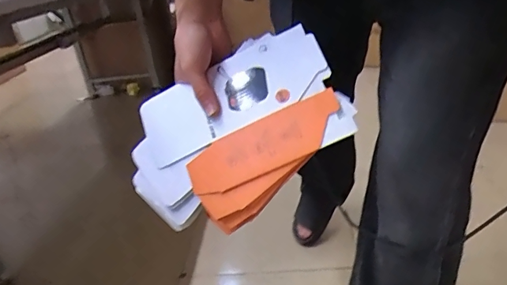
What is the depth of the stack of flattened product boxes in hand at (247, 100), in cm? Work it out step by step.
Endpoints: (132, 182), (330, 70)
True size ~ 26.2 cm
Size in pixels = sqrt((330 - 132)**2 + (182 - 70)**2) = 227 px
Focal length ~ 420 px
Distance = focal length * true size / size in pixels = 420 * 26.2 / 227 = 48.5 cm
